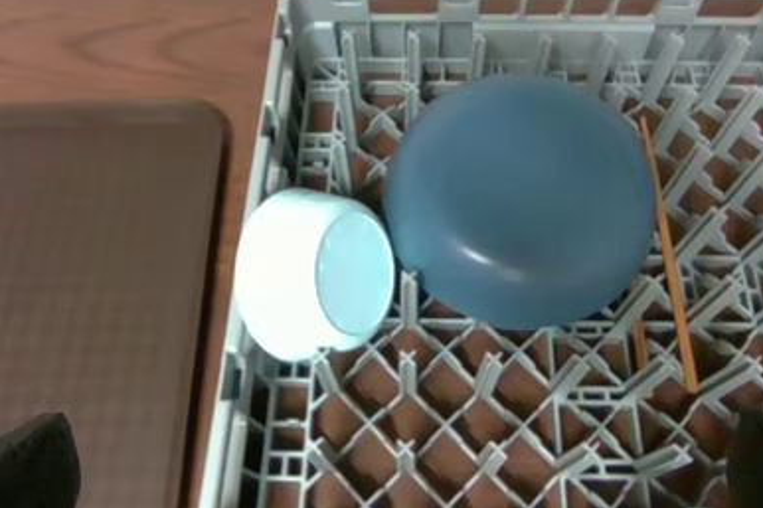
Which of these is closer to the viewer: the chopstick or the light blue cup? Answer in a sentence.
=> The light blue cup is in front.
Could you tell me whether the upturned dark blue bowl would fit into a gap 8 cm wide? Reply YES or NO.
=> NO
How far back from the lens is the upturned dark blue bowl? (Unit: cm) Round it. Answer in a sentence.
=> The camera is 43 cm from the upturned dark blue bowl.
